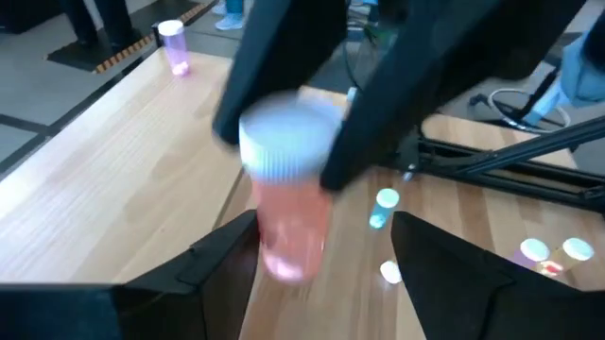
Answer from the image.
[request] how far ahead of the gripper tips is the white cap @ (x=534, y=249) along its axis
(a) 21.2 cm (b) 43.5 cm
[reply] (a)
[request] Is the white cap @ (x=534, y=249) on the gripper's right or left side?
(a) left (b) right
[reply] (b)
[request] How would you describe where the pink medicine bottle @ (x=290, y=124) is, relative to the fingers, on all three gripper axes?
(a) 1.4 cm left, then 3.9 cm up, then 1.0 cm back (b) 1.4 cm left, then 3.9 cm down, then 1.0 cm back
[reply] (a)
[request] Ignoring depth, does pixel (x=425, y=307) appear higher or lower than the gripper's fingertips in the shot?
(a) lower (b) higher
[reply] (a)
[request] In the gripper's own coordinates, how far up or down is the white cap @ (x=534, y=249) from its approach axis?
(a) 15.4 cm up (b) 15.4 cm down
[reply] (b)
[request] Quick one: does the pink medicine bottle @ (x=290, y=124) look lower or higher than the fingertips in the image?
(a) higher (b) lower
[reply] (a)
